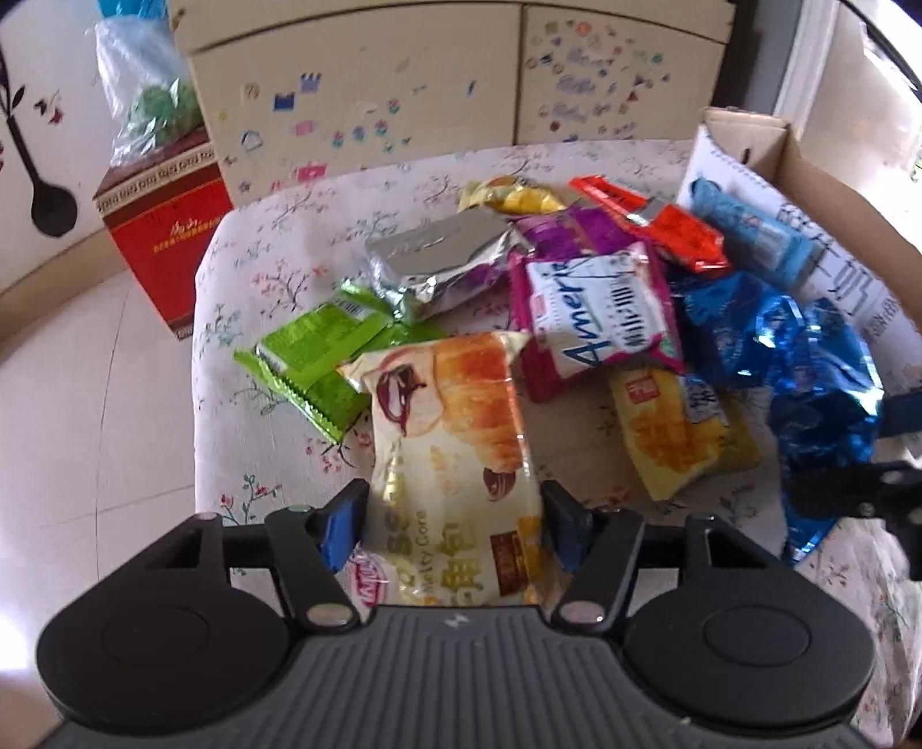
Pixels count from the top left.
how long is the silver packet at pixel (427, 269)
8.5 cm
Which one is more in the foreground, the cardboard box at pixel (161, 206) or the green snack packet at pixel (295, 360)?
the green snack packet
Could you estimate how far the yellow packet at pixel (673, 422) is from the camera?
17.3 cm
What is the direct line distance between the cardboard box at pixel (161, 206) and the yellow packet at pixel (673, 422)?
59.2 cm
